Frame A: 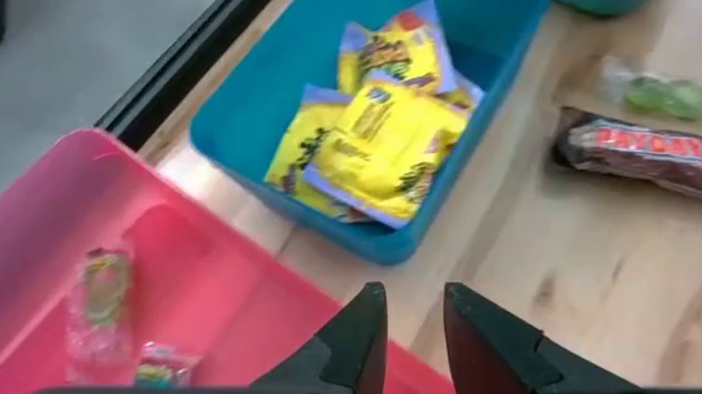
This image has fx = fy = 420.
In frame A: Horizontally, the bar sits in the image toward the right.
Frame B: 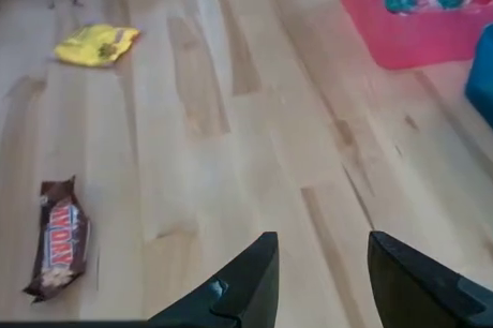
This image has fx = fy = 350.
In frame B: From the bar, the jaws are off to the right as seen in the photo.
